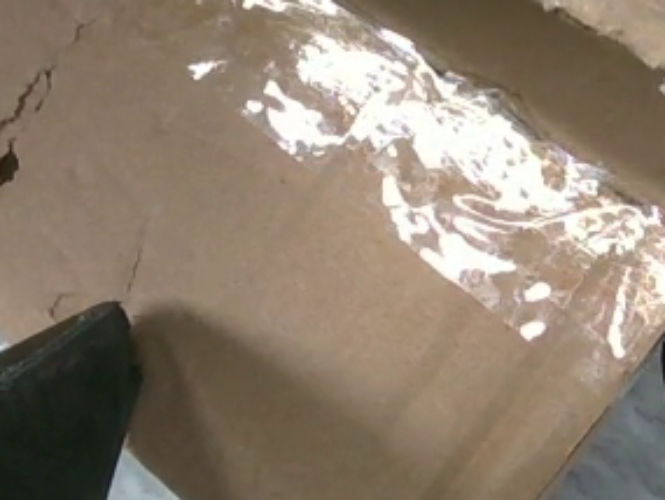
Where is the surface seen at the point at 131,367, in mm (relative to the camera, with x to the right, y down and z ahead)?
(-31, 19, 150)

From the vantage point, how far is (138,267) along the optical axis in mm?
157

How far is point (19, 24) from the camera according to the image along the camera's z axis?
16.9 cm

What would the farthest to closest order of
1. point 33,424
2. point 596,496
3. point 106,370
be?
1. point 596,496
2. point 106,370
3. point 33,424

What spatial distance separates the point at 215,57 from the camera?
0.511 ft

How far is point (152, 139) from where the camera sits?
158 millimetres

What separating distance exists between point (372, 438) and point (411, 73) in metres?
0.056

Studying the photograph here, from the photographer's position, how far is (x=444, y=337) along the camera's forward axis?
13.7 cm

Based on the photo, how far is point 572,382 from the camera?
0.425 feet

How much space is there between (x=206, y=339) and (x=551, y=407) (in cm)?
5.6

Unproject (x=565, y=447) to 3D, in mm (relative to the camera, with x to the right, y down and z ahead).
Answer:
(33, 28, 129)

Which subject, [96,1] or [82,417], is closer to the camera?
[82,417]

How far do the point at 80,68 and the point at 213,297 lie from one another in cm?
4.8

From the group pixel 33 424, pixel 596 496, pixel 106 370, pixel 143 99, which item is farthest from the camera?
pixel 596 496

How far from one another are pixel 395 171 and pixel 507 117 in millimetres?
19

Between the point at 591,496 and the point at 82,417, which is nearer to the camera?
the point at 82,417

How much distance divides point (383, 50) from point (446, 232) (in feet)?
0.103

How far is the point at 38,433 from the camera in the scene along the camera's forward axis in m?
0.118

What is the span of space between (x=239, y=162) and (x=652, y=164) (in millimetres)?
66

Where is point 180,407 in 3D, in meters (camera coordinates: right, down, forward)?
(-0.024, 0.025, 0.150)

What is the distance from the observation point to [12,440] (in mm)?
111

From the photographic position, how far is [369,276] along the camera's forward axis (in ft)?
0.467
